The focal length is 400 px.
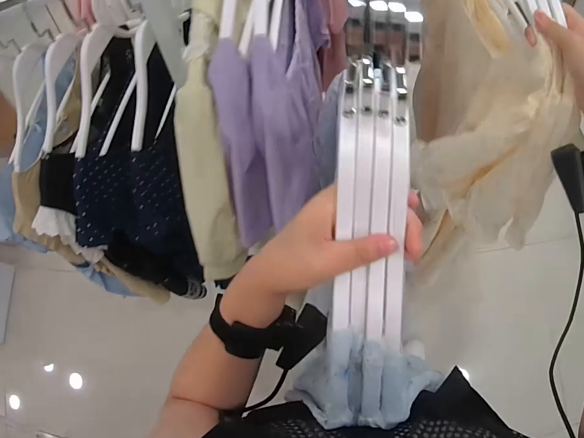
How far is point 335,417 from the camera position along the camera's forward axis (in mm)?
283

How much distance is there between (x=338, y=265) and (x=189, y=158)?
184mm

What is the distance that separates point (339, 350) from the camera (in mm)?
274

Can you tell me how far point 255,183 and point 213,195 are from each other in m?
0.04

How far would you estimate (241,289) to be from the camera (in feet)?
1.02

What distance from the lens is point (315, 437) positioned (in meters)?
0.26

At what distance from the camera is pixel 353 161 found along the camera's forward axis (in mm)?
252

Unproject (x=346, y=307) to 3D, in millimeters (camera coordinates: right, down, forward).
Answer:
(37, 64, 280)

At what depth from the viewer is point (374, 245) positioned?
0.26 m

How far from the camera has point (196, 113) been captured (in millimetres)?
338

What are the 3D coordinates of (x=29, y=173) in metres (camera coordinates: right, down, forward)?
(-0.422, -0.052, 0.530)

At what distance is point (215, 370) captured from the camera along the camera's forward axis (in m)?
0.34

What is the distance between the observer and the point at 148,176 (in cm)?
49.9

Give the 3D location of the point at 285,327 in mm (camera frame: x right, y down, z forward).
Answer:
(-8, 97, 350)
